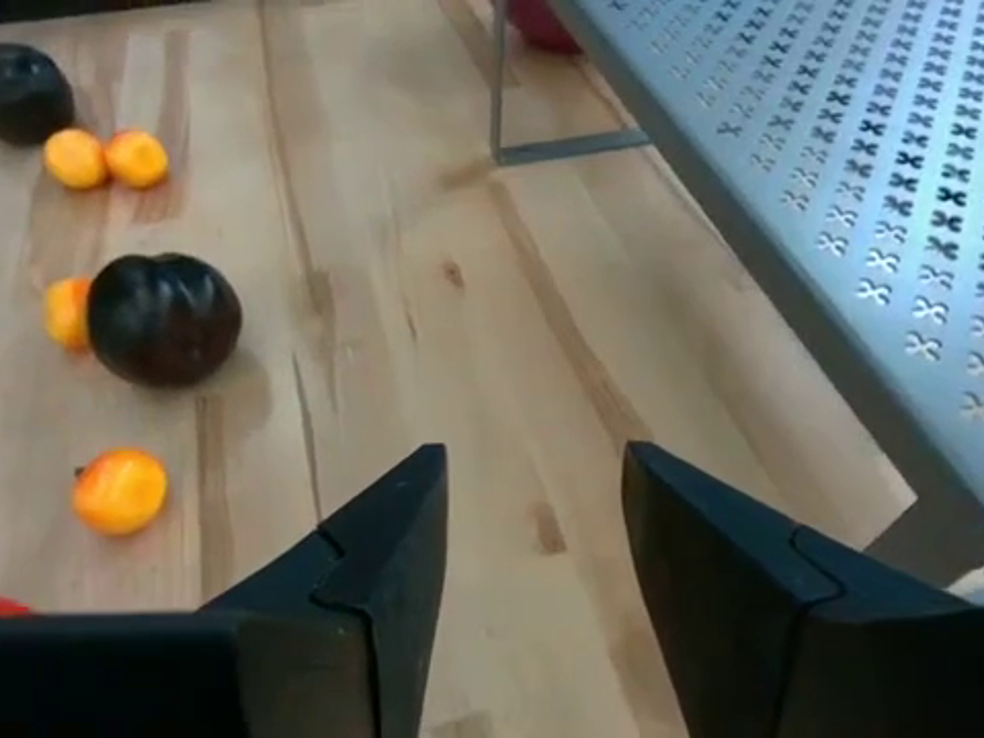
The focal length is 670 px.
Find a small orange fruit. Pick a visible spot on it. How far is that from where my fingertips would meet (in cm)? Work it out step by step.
Where the fingertips would meet: pixel (548, 481), depth: about 10.9 cm
Small orange fruit: pixel (117, 495), depth: about 23.9 cm
Ahead = object depth - fingertip depth = 23.9 - 10.9 = 13.0 cm
Right of the fingertips: about -14.3 cm
Down from the fingertips: about 2.7 cm
Straight-line distance = sqrt(ahead^2 + right^2 + down^2) = sqrt(13.0^2 + (-14.3)^2 + 2.7^2) = 19.5 cm
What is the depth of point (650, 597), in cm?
9.4
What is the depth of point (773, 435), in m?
0.283
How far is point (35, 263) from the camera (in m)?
0.348
